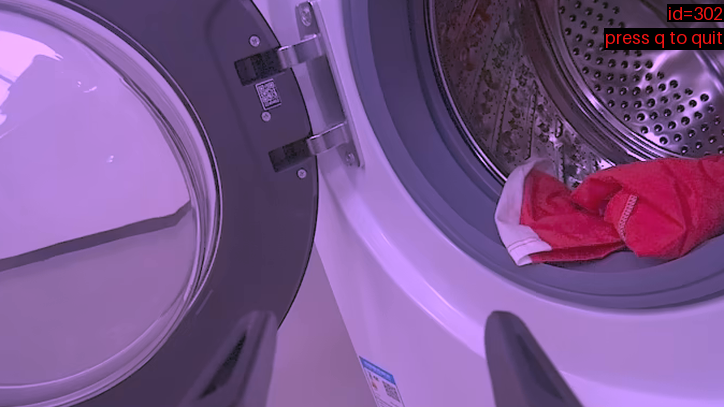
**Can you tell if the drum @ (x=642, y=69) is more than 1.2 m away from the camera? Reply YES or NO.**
NO

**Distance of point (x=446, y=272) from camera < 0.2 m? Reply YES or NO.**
NO

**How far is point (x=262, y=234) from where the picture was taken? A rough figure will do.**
Point (x=262, y=234) sits 0.43 m from the camera.

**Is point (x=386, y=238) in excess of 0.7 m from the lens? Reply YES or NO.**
NO

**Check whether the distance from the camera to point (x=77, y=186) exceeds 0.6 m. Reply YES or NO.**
NO

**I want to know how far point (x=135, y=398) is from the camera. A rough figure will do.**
The photo places point (x=135, y=398) at a depth of 0.42 m.

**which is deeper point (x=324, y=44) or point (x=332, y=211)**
Of point (x=324, y=44) and point (x=332, y=211), the camera is farther from point (x=332, y=211).

